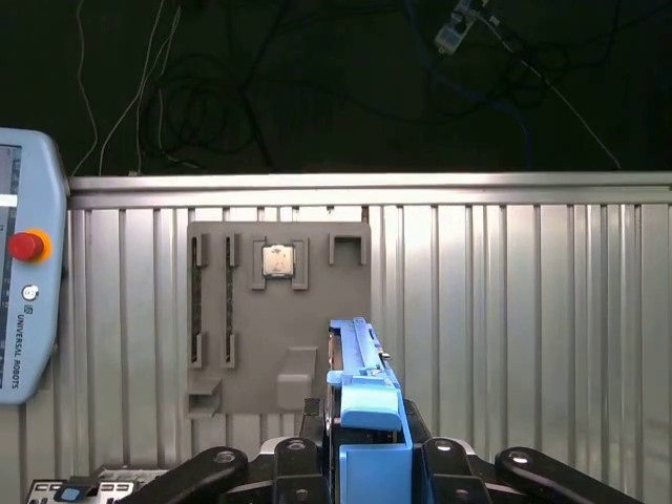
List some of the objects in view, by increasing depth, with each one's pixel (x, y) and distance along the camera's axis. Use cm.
- silver CPU chip: [278, 259], 45.4 cm
- gray plastic motherboard fixture: [264, 297], 46.6 cm

